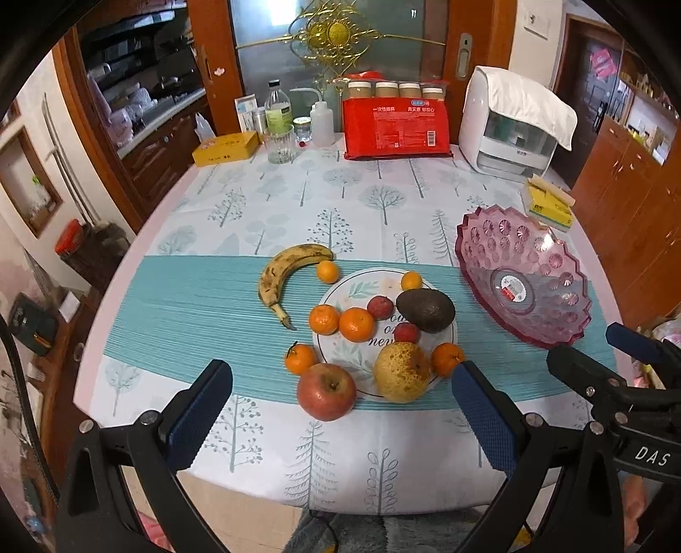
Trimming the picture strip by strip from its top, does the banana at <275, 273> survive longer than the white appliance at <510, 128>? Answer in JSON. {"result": "yes"}
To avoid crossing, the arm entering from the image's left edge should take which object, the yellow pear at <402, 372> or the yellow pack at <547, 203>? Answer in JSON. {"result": "the yellow pear"}
